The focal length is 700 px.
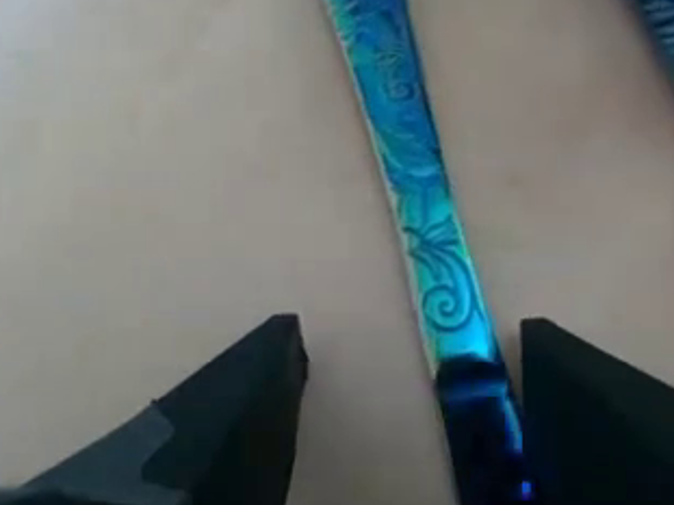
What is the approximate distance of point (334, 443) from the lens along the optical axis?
0.104 meters

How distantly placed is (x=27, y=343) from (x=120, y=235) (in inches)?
0.90

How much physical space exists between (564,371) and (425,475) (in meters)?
0.027

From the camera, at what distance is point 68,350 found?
114mm

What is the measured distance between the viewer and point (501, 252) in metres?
0.112

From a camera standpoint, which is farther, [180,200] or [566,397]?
[180,200]

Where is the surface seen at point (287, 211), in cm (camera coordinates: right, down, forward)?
(-0.8, -0.7, 11.8)

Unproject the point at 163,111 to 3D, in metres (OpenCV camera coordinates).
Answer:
(-0.031, -0.026, 0.127)

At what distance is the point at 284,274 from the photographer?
0.377 ft

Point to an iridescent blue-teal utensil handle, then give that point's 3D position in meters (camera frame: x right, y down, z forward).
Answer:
(402, 213), at (0.010, -0.006, 0.110)

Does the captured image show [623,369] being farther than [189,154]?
No

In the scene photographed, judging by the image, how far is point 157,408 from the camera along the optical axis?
74 mm

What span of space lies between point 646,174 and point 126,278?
0.088 m

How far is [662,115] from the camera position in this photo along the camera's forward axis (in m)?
0.118

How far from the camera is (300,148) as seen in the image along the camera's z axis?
12.2cm

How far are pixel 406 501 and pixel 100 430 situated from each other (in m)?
0.048

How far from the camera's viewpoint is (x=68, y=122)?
0.128 m
